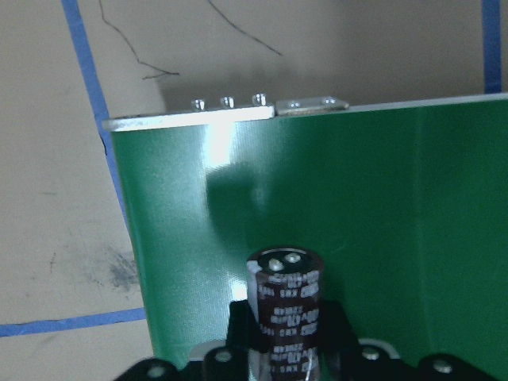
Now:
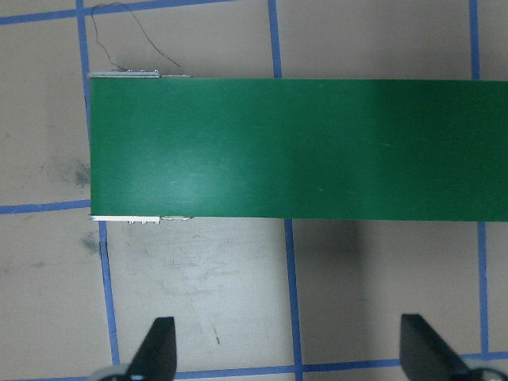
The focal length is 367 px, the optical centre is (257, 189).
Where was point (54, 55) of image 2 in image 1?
[25, 57]
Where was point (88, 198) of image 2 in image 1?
[139, 306]
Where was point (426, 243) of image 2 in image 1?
out of view
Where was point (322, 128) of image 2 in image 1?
out of view
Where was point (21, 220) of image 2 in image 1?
[38, 343]
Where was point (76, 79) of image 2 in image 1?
[78, 102]
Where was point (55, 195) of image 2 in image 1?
[83, 305]
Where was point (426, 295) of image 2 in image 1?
out of view
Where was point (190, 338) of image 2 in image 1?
out of view
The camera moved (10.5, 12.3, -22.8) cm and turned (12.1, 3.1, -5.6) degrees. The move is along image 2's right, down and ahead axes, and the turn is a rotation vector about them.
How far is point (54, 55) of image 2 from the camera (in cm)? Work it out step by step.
In image 1: (25, 57)
Lens distortion: small
Corrected for the turn = (25, 57) rotated by (-12.1, -3.1, 5.6) degrees = (21, 114)
Parallax in y = 114 - 55 = 59 px
Pixels from centre = 114 - 189 = -75 px
Depth = (focal length * move down - pixels from centre * move ahead) / parallax = (367 * 12.3 - (-75) * (-22.8)) / 59 = (4514.1 - 1710) / 59 = 2804.1 / 59 = 47.5 cm
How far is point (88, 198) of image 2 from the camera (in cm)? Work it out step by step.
In image 1: (139, 306)
Lens distortion: small
Corrected for the turn = (139, 306) rotated by (-12.1, -3.1, 5.6) degrees = (88, 387)
Parallax in y = 387 - 198 = 189 px
Pixels from centre = 387 - 189 = 198 px
Depth = (focal length * move down - pixels from centre * move ahead) / parallax = (367 * 12.3 - 198 * (-22.8)) / 189 = (4514.1 - (-4514.4)) / 189 = 9028.5 / 189 = 47.8 cm
